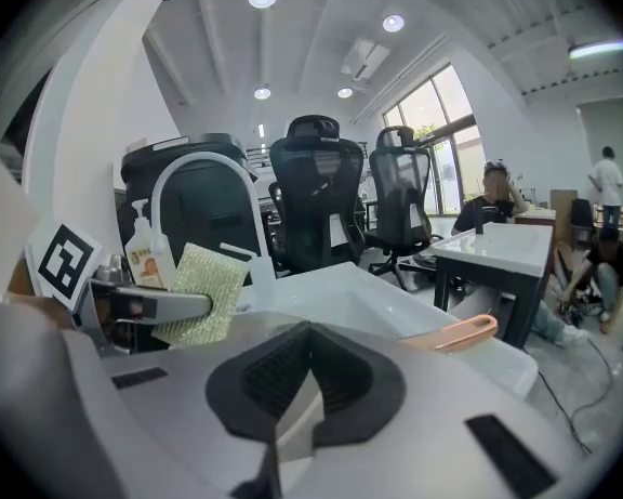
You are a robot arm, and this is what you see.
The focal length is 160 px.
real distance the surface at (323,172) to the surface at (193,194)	55.9 cm.
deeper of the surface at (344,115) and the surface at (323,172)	The surface at (344,115).
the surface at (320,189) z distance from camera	74.5 cm.
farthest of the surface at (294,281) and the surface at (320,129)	The surface at (320,129).
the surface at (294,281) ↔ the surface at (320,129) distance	66.5 cm.
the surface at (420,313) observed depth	21.9 cm.
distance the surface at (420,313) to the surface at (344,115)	638.7 cm.
